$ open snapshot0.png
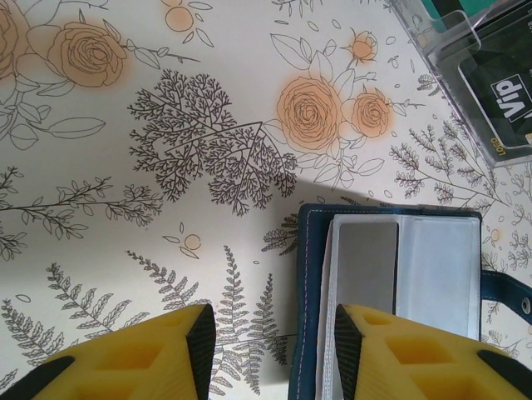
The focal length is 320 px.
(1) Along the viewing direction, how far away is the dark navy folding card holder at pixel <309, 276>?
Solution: 152 millimetres.
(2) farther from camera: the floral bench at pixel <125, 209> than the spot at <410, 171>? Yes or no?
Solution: No.
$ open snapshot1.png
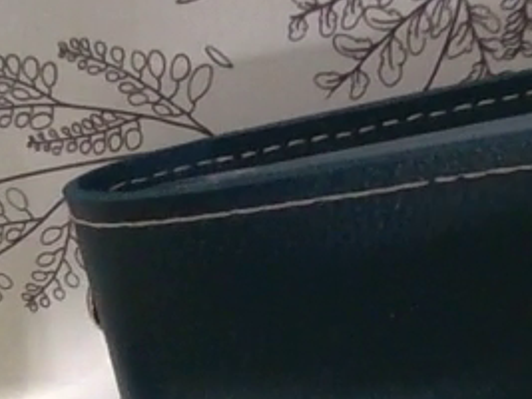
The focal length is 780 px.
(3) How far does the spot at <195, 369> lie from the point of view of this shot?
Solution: 92 millimetres.
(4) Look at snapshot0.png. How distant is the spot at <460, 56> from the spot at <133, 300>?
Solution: 229 millimetres.
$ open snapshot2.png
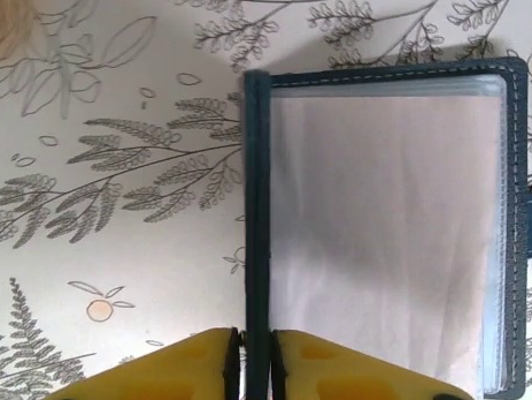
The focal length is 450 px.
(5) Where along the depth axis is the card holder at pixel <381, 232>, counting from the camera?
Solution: 135 millimetres.
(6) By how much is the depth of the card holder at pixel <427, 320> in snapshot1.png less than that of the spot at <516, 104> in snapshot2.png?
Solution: 48 millimetres.
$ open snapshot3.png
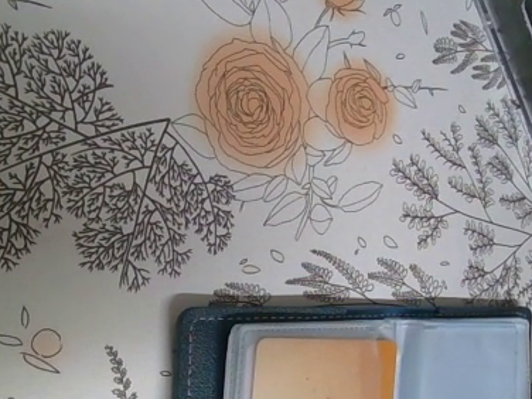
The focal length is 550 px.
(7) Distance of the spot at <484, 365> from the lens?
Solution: 203 millimetres.
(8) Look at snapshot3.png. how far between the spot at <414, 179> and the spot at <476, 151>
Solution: 37 millimetres.
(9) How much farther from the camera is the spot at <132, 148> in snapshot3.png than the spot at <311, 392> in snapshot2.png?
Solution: 83 millimetres.
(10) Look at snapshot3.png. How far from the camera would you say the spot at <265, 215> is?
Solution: 170 millimetres.
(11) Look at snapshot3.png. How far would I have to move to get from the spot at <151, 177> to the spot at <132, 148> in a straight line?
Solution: 10 millimetres.
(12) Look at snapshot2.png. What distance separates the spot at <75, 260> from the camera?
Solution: 145 millimetres.
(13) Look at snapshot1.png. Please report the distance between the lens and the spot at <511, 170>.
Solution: 80 millimetres.
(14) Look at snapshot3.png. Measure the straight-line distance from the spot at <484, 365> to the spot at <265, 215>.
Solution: 105 millimetres.
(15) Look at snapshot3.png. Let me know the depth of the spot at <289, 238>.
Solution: 174 millimetres.
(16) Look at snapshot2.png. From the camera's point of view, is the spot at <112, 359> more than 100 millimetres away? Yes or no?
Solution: Yes.
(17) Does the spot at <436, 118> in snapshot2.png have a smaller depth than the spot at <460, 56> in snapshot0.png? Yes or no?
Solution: Yes.
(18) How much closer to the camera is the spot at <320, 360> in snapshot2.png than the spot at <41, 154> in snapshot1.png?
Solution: 28 millimetres.
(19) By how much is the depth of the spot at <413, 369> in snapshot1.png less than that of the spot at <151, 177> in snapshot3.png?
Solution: 63 millimetres.
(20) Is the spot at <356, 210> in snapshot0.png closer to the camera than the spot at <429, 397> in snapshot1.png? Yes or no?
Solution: No.
